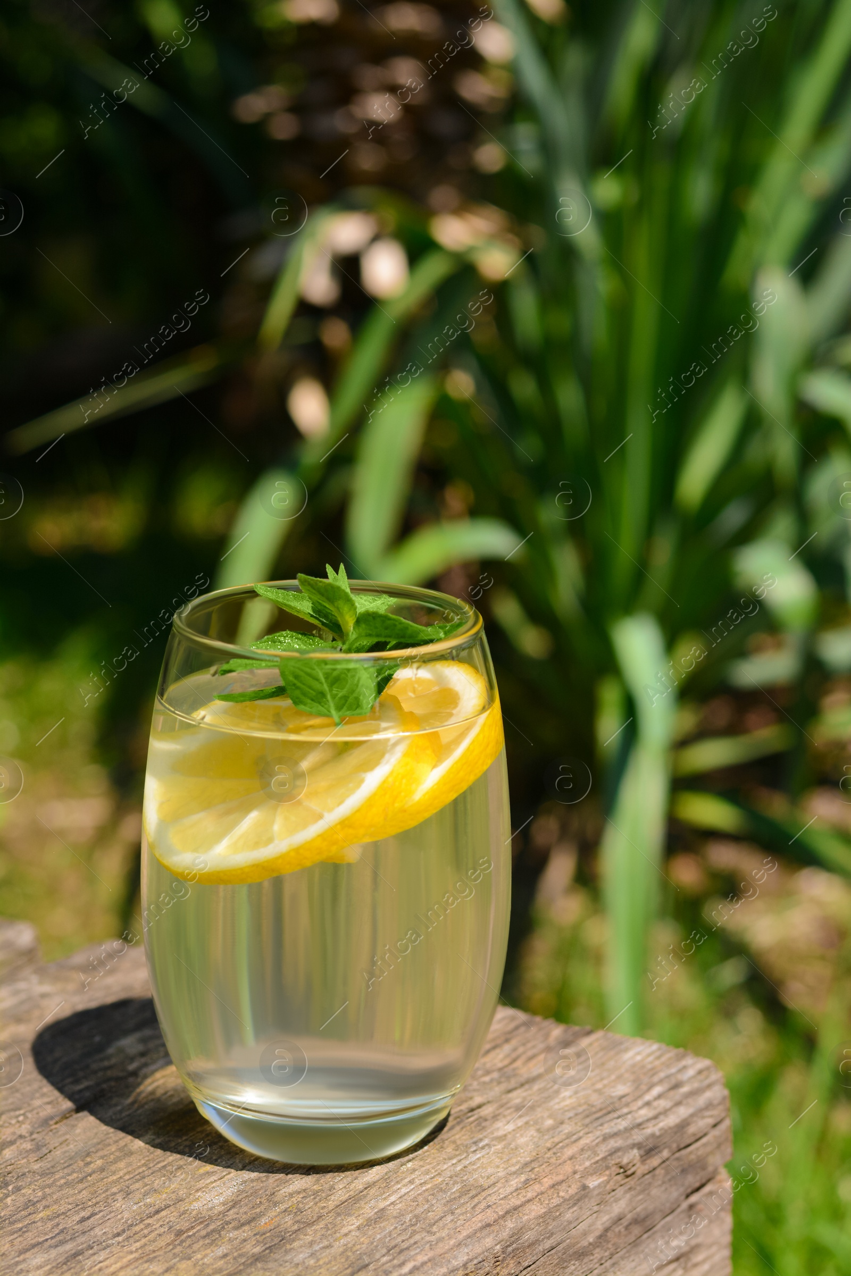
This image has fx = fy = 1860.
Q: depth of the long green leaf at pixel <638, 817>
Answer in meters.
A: 0.691 m
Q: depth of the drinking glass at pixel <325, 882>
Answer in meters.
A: 0.347 m
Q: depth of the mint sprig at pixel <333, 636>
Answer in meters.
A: 0.367 m
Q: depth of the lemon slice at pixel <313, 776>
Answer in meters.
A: 0.349 m
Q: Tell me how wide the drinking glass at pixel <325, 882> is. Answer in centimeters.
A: 7.0 cm
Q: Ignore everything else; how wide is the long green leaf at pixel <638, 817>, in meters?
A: 0.021 m
